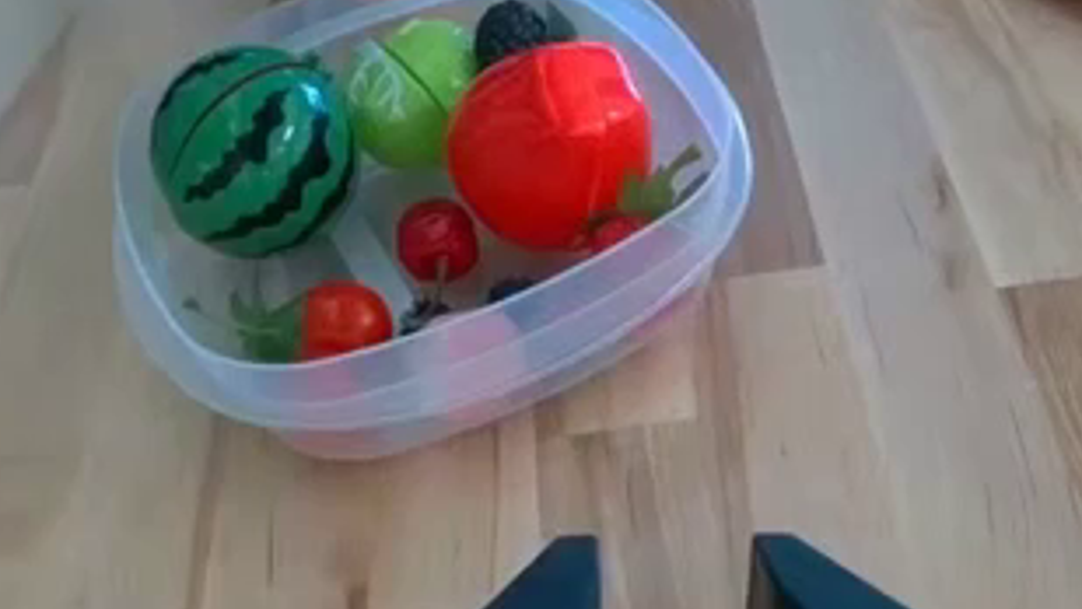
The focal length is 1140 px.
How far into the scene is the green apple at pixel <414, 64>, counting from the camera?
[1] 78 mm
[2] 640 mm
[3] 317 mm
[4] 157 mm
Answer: 3
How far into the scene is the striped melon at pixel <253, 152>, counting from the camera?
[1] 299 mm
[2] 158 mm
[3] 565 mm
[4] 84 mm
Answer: 1
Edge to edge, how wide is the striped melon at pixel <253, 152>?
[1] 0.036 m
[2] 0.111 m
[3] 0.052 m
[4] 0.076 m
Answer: 3
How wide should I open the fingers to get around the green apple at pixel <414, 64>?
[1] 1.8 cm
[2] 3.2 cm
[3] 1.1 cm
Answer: 2
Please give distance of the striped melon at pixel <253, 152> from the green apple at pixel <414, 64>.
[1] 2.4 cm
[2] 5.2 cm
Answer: 2
